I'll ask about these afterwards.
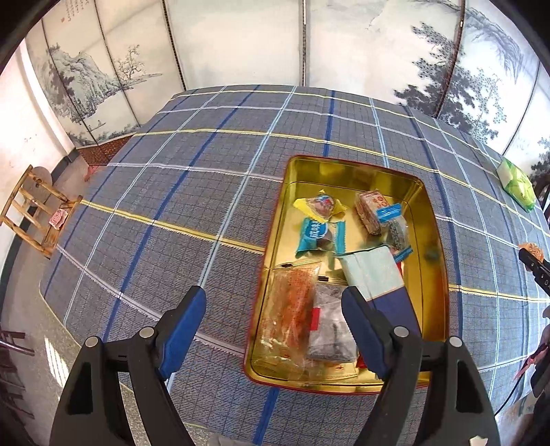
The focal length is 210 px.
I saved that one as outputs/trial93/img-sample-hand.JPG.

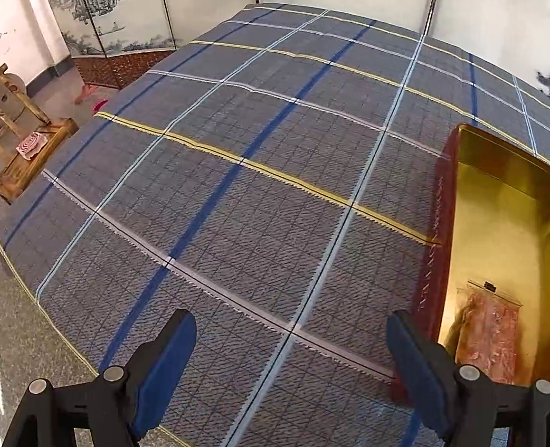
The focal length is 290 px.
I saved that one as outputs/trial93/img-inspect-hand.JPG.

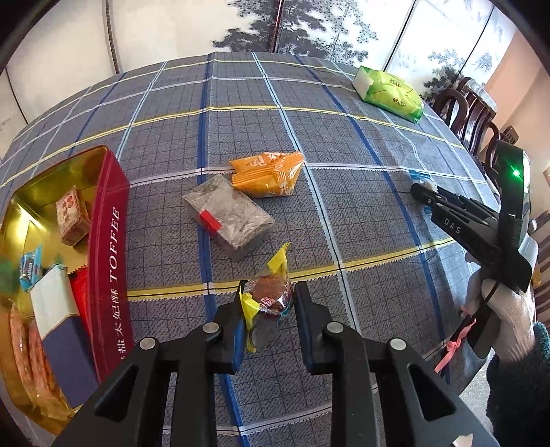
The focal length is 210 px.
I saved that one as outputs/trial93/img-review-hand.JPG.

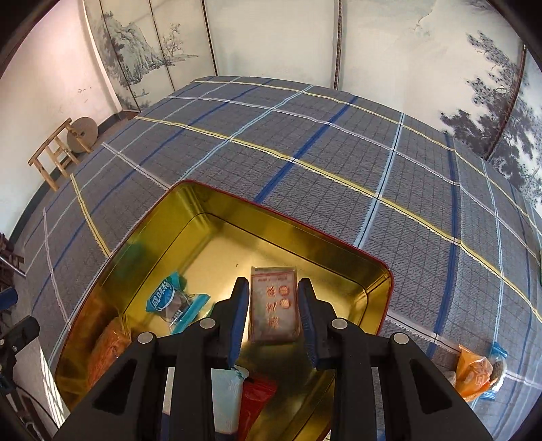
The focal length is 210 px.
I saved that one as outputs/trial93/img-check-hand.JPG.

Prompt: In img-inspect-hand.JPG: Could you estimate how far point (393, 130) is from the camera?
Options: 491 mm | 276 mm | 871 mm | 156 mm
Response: 276 mm

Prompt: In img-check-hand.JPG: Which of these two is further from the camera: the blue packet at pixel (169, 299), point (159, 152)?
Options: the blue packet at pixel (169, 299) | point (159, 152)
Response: point (159, 152)

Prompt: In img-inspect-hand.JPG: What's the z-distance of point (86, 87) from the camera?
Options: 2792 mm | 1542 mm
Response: 1542 mm

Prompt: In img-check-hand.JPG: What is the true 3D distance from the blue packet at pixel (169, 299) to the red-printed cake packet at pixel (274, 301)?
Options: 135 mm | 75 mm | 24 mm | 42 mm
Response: 75 mm

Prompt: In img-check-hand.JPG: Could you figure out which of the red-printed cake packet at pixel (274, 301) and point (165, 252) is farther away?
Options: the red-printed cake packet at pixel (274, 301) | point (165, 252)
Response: point (165, 252)

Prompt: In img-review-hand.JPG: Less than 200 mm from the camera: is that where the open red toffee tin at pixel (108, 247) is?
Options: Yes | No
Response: Yes

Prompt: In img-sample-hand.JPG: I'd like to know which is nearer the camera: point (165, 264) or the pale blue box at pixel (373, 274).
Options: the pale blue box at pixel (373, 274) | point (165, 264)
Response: the pale blue box at pixel (373, 274)

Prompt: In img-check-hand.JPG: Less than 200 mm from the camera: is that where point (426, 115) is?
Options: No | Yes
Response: No

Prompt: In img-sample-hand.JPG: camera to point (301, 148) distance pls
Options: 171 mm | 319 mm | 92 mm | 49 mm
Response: 319 mm

